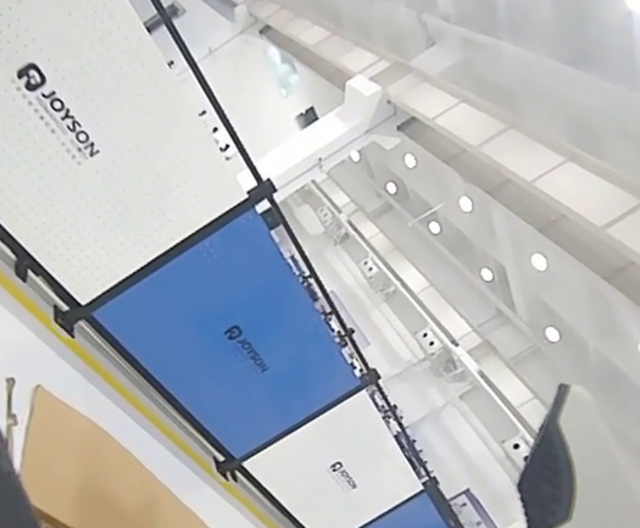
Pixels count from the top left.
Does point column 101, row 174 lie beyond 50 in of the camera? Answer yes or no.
yes
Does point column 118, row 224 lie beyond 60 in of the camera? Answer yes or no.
yes
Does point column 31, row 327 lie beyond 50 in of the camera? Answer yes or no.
yes
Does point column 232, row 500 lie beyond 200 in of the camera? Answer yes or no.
no
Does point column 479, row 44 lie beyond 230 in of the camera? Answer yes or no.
yes
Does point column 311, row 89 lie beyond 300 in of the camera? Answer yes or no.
yes
